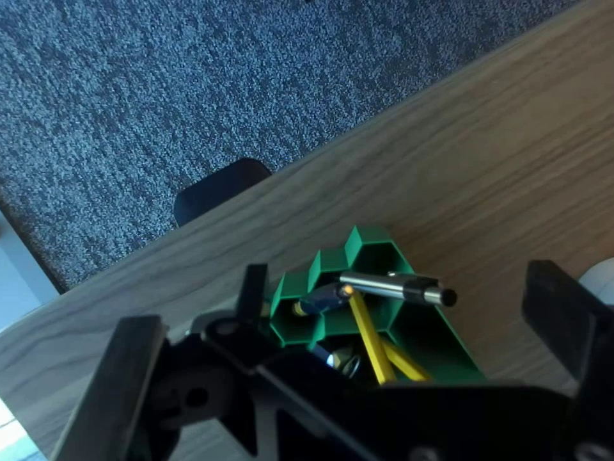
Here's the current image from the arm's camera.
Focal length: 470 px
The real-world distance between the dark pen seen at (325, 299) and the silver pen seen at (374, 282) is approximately 3 cm.
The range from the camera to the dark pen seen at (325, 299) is 22 cm.
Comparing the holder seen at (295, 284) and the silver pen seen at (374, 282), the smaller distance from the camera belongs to the silver pen.
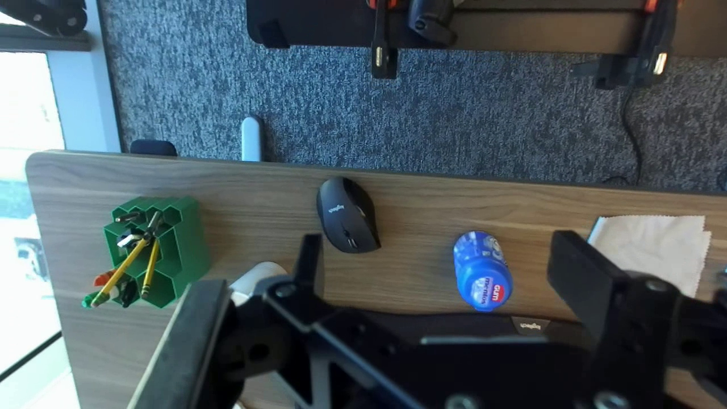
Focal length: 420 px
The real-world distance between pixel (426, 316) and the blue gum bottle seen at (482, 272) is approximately 16 cm.
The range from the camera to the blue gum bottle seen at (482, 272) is 42 cm.
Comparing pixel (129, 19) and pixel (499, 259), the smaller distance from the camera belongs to pixel (499, 259).
